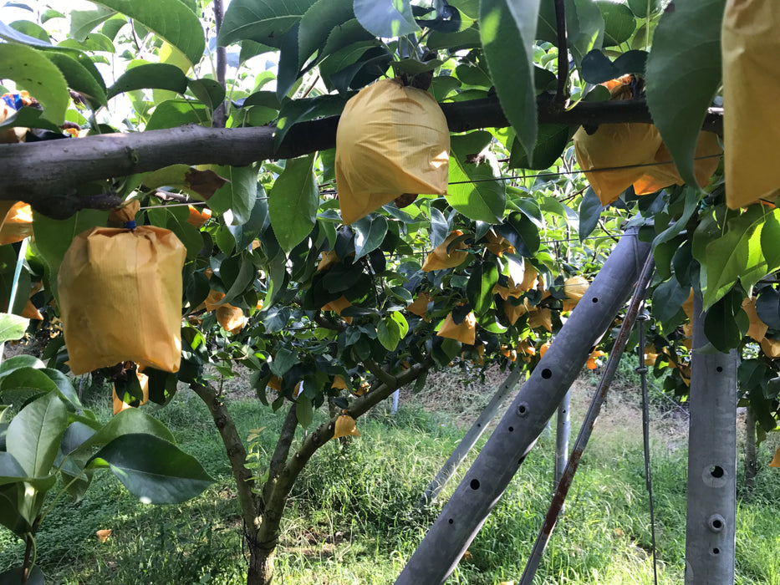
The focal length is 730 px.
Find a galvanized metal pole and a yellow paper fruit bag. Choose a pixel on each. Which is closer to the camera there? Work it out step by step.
Galvanized metal pole: pixel (469, 440), depth ≈ 437.2 cm
Yellow paper fruit bag: pixel (123, 297), depth ≈ 86.7 cm
Compare the depths: 86.7 < 437.2
Closer to the camera: yellow paper fruit bag
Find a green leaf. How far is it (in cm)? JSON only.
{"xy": [153, 469], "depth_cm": 92.0}
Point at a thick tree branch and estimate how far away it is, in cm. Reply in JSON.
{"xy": [313, 446], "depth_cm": 303.5}
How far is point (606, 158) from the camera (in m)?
0.977
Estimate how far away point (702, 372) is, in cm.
146.6
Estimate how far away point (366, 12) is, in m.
0.864
